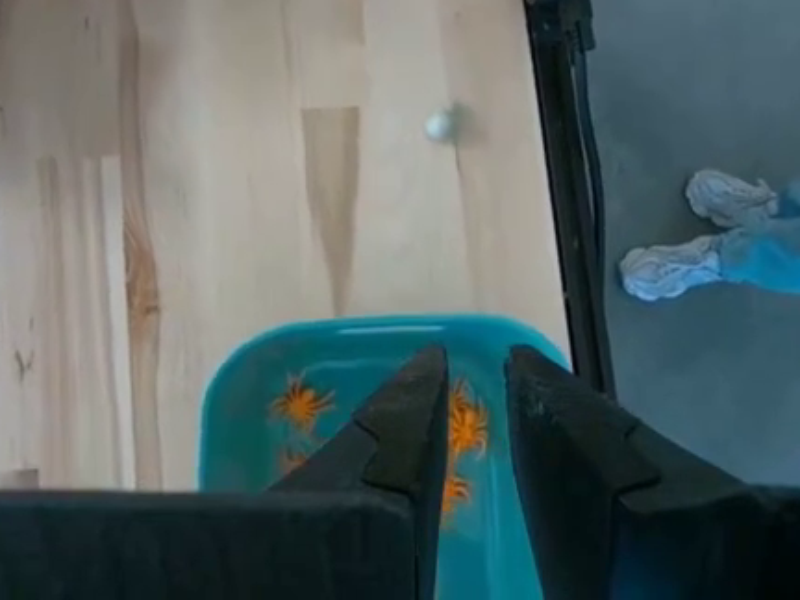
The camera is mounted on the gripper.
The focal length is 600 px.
(1) Which half of a non-mirrored copy of this photo contains the part of the teal tray at pixel (243, 417), left or right?
Solution: left
(2) Would nudging the camera leftward bring the teal tray at pixel (243, 417) closer to the middle of the view?
Solution: yes
